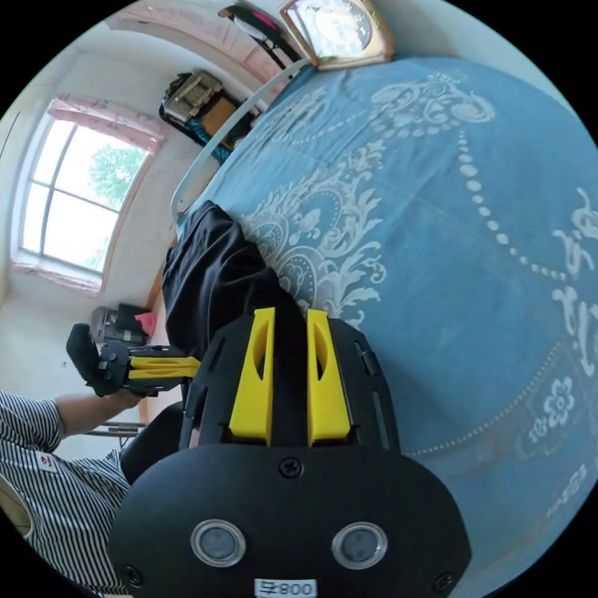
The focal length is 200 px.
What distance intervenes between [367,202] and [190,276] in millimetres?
381

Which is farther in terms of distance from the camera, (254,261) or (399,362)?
(254,261)

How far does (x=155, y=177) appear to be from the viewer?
2464 mm

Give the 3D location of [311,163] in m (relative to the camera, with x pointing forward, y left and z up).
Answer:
(0.377, -0.028, 0.296)

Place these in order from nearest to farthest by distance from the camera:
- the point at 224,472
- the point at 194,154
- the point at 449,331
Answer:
the point at 224,472 < the point at 449,331 < the point at 194,154

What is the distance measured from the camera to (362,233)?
0.257 metres

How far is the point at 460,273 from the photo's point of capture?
0.168 metres

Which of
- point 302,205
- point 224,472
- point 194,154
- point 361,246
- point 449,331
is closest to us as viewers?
point 224,472

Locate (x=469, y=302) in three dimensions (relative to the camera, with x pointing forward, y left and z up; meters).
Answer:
(0.157, -0.172, 0.001)

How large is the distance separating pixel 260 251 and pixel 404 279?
0.902ft

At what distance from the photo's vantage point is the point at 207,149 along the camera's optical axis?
0.714 metres

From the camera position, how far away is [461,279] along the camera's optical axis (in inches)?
6.55

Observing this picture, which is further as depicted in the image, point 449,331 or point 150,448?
point 150,448

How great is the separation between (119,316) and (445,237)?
5084 millimetres

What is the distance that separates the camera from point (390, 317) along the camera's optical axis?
0.674ft

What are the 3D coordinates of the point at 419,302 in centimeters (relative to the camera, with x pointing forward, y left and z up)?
(19.0, -13.0, -0.1)

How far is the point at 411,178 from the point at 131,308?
5.188 meters

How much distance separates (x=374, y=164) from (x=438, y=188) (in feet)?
0.397

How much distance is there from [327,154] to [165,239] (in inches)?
157.62

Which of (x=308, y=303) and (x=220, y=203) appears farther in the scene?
(x=220, y=203)

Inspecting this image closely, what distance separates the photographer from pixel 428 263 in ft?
0.634

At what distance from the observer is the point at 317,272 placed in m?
0.286

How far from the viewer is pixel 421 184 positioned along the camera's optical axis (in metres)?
0.217
